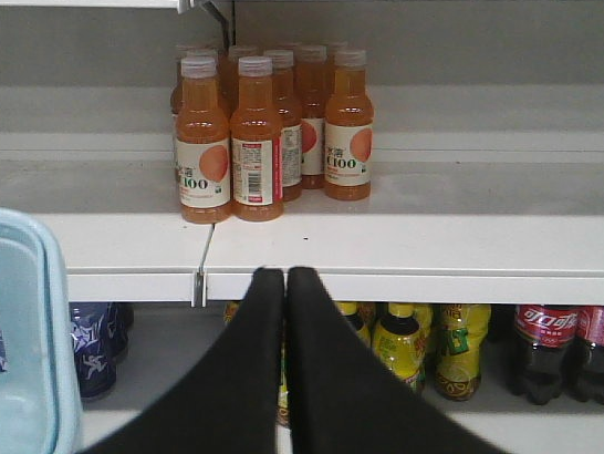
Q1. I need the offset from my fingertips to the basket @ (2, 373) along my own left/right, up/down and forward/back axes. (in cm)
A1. 18.9 cm to the left; 19.5 cm down; 20.5 cm forward

